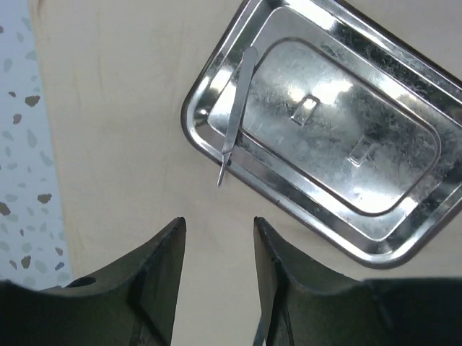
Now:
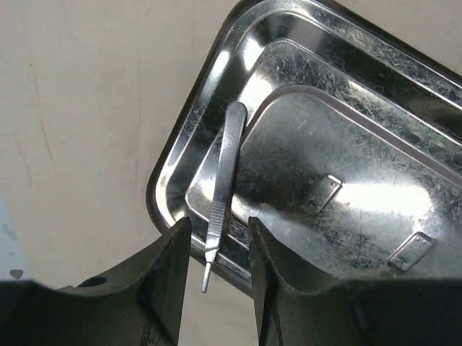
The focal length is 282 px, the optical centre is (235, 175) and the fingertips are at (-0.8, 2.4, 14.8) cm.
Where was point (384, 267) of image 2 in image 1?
[345, 162]
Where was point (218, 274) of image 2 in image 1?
[230, 173]
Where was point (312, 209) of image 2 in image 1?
[299, 121]
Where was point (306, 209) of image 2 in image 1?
[294, 121]
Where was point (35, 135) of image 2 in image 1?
[90, 69]
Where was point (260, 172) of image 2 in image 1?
[264, 96]
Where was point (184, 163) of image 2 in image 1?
[210, 90]
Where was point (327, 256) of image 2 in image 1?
[308, 156]
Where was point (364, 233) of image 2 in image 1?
[332, 138]
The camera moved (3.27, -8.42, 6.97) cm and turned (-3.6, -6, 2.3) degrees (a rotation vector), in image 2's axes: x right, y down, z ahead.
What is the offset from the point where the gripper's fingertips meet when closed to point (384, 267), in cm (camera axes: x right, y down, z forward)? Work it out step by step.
Same point in image 1: (345, 162)
Lens distortion: small
Without the rotation = (345, 162) rotated by (3.6, 6, -2.3) degrees = (380, 138)
Parallax in y = 138 - 267 = -129 px
Pixels from centre = 138 - 175 = -37 px
Depth = (focal length * move down - pixels from centre * move ahead) / parallax = (282 * (-8.42) - (-37) * 6.97) / (-129) = (-2374.44 - (-257.89)) / (-129) = -2116.55 / (-129) = 16.4 cm
Right of the camera = (x - centre x) * depth / focal length = (384 - 235) * 16.4 / 282 = 8.7 cm
Down from the camera = (y - centre y) * depth / focal length = (267 - 175) * 16.4 / 282 = 5.4 cm
From the fingertips = (right, down, depth) - fingertips = (8.7, 5.4, 16.4) - (-0.8, 2.4, 14.8) = (9.5, 3.0, 1.6) cm
Between the fingers? no
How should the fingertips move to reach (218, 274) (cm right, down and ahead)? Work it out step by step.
Same point in image 1: (230, 173)
Lens distortion: small
Without the rotation = (230, 173) rotated by (3.6, 6, -2.3) degrees = (259, 155)
Parallax in y = 155 - 274 = -119 px
Pixels from centre = 155 - 175 = -20 px
Depth = (focal length * move down - pixels from centre * move ahead) / parallax = (282 * (-8.42) - (-20) * 6.97) / (-119) = (-2374.44 - (-139.4)) / (-119) = -2235.04 / (-119) = 18.8 cm
Right of the camera = (x - centre x) * depth / focal length = (218 - 235) * 18.8 / 282 = -1.1 cm
Down from the camera = (y - centre y) * depth / focal length = (274 - 175) * 18.8 / 282 = 6.6 cm
From the fingertips = (right, down, depth) - fingertips = (-1.1, 6.6, 18.8) - (-0.8, 2.4, 14.8) = (-0.3, 4.2, 4.0) cm
Between the fingers? no
